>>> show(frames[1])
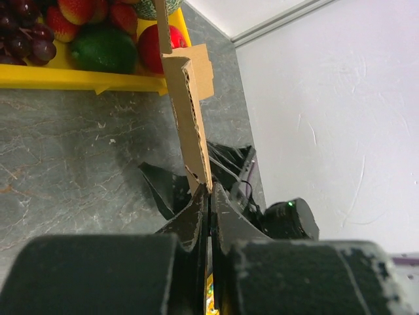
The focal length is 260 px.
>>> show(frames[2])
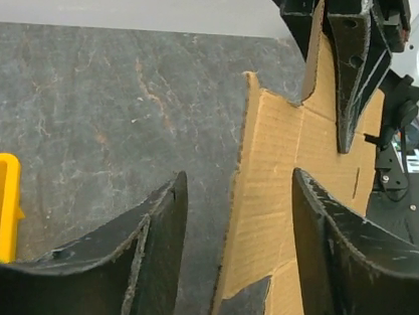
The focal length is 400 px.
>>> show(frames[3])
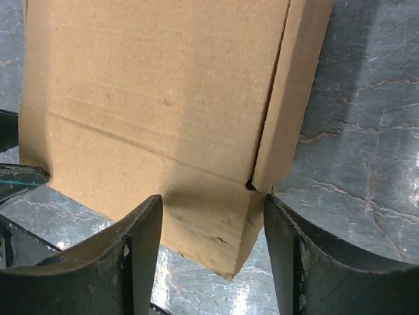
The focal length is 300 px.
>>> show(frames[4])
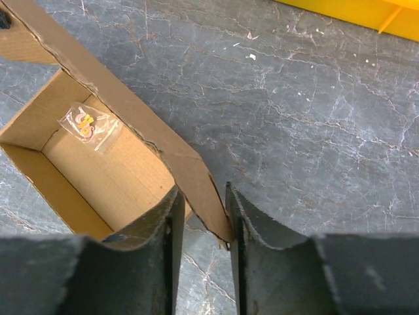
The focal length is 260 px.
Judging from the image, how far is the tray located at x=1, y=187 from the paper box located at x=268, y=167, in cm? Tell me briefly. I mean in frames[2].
roughly 42.7 centimeters
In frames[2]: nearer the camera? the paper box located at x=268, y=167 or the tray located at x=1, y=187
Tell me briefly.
Going with the paper box.
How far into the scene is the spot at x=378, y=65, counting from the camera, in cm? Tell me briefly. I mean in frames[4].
Looks like 26.0 centimeters.
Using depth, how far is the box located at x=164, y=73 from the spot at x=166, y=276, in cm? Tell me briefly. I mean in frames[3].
About 16.7 centimeters apart.
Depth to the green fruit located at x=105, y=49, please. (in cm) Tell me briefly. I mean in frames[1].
29.4 centimeters.
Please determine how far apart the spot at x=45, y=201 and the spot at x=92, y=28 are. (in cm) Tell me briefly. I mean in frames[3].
Close to 21.6 centimeters.
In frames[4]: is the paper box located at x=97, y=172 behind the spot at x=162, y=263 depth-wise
Yep
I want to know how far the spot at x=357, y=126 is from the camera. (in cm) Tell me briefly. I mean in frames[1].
Roughly 67.5 centimeters from the viewpoint.
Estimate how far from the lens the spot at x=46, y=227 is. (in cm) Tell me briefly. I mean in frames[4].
Looks like 26.9 centimeters.
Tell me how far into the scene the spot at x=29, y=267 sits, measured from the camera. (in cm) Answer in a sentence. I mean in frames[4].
The depth is 3.2 centimeters.
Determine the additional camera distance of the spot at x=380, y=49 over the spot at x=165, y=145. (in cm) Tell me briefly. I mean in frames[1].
Roughly 21.7 centimeters farther from the camera.
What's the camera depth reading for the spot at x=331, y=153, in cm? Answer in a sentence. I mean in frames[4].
The camera is 25.1 centimeters from the spot at x=331, y=153.
